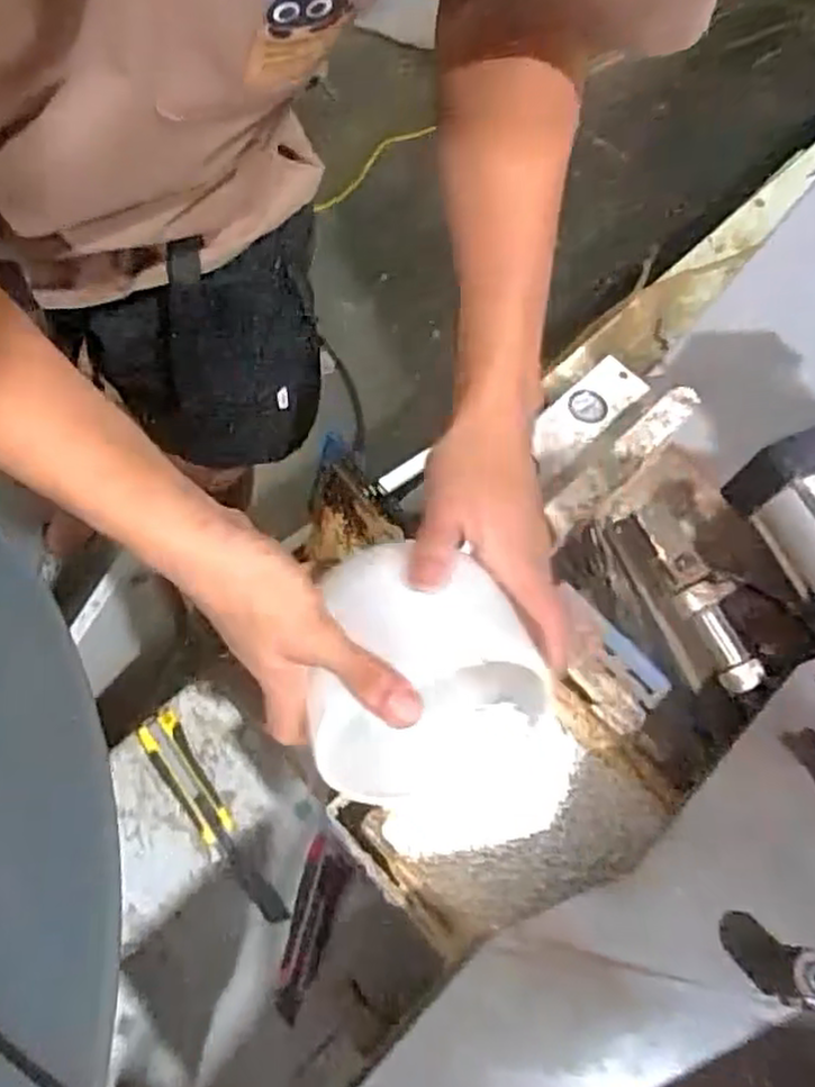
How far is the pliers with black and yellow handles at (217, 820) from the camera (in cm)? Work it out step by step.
Edges: (139, 727), (289, 915)
Real span across the line of sight ≈ 22.3 cm
Apparent span = √((289 - 139)² + (915 - 727)²) = 241 px
Focal length ≈ 800 px
Distance from the camera = focal length · real span / apparent span = 800 · 22.3 / 241 = 74.0 cm
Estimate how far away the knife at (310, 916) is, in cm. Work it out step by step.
Edges: (337, 842), (279, 1015)
Real span across the line of sight ≈ 16.0 cm
Apparent span = √((337 - 279)² + (1015 - 842)²) = 182 px
Distance from the camera = focal length · real span / apparent span = 800 · 16.0 / 182 = 70.3 cm
